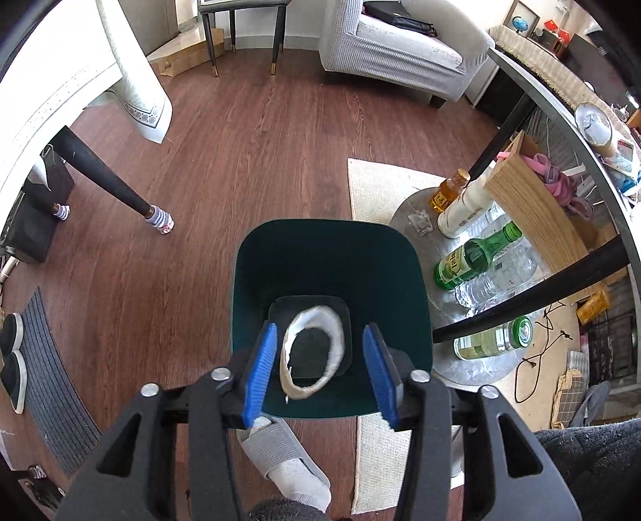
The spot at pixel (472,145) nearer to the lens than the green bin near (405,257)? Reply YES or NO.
NO.

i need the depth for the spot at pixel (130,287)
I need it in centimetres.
Approx. 49.3 centimetres.

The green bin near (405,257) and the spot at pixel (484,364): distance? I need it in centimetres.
Approx. 33.3 centimetres.

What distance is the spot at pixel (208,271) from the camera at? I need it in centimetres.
Approx. 54.1 centimetres.

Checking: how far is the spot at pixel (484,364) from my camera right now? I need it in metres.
Approx. 0.402 metres.

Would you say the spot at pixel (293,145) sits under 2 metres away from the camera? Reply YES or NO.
YES.

